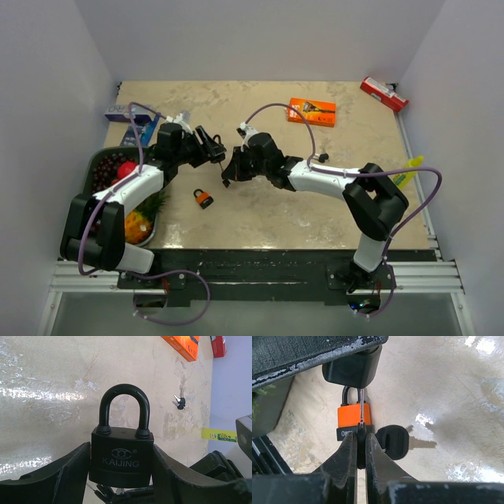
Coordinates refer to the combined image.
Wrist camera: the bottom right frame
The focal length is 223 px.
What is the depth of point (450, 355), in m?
0.20
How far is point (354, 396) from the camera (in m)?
0.28
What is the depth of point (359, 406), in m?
0.25
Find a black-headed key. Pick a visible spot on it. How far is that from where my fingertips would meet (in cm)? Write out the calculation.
Where the fingertips would meet: at (362, 437), depth: about 14.9 cm
Black-headed key: at (392, 441), depth: about 17.4 cm
Ahead = object depth - fingertip depth = 17.4 - 14.9 = 2.5 cm
Right of the fingertips: about 2.4 cm
Down from the fingertips: about 0.6 cm
Straight-line distance = sqrt(ahead^2 + right^2 + down^2) = sqrt(2.5^2 + 2.4^2 + 0.6^2) = 3.5 cm
